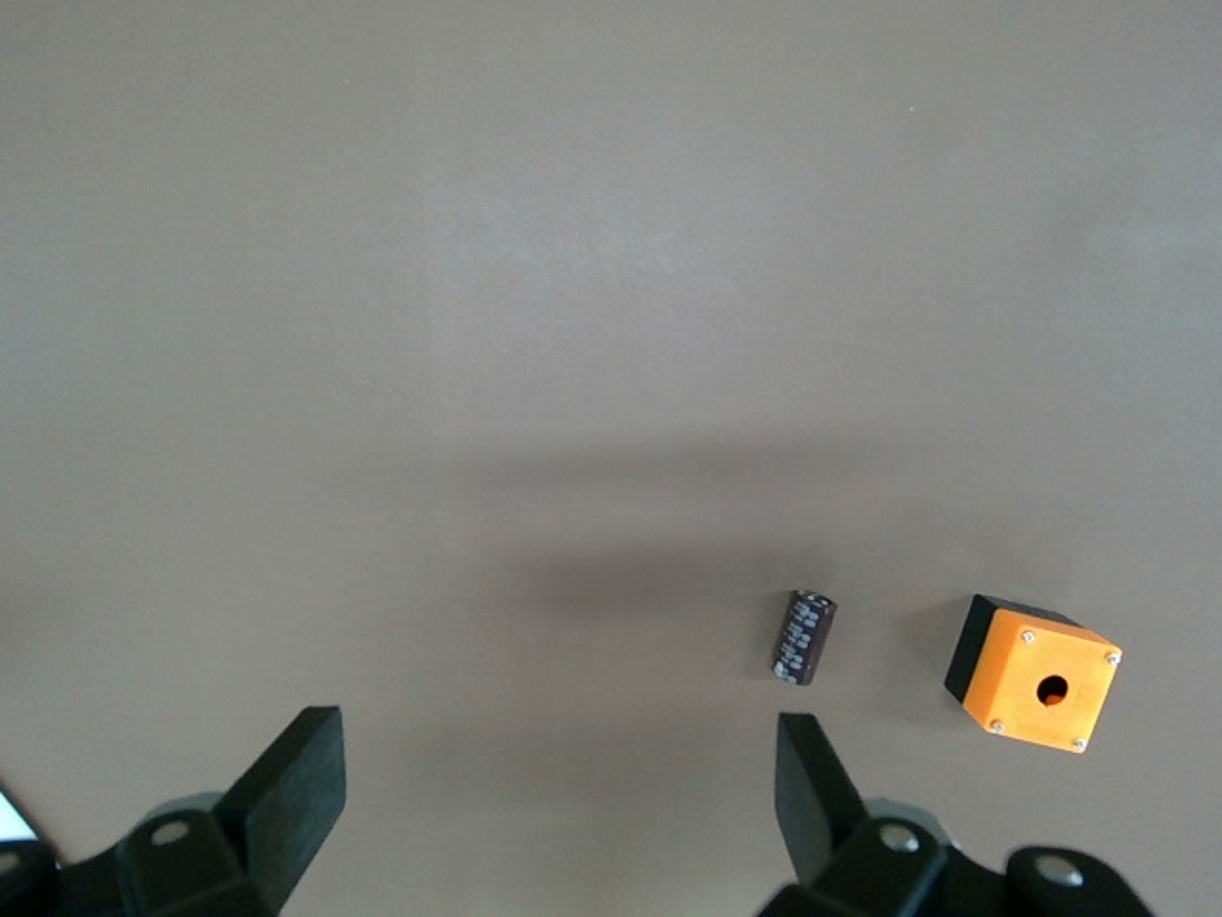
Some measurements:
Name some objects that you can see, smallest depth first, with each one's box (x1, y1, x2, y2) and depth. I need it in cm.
1. orange and black box: [945, 594, 1123, 753], 48.4 cm
2. black cylindrical capacitor: [773, 590, 838, 686], 51.7 cm

